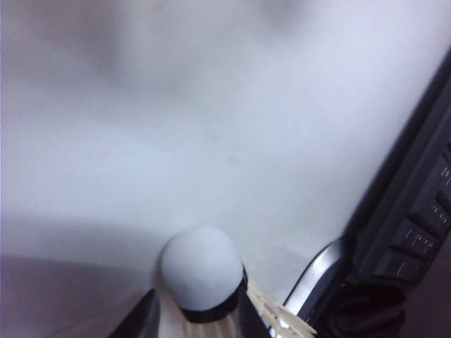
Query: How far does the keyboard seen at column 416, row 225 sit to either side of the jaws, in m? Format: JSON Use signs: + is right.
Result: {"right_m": 0.112}
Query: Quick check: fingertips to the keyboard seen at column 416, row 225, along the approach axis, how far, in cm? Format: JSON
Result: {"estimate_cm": 7.7}
